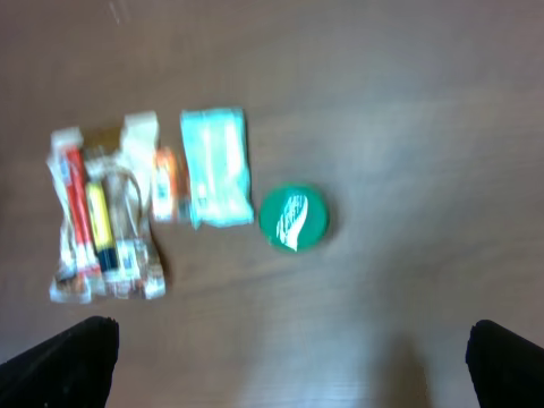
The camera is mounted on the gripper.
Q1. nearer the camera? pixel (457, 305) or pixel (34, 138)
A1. pixel (457, 305)

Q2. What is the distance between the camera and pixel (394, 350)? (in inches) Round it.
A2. 15

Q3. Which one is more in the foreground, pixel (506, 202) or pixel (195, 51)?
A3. pixel (506, 202)

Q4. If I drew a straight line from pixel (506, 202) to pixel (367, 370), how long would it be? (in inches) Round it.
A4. 9

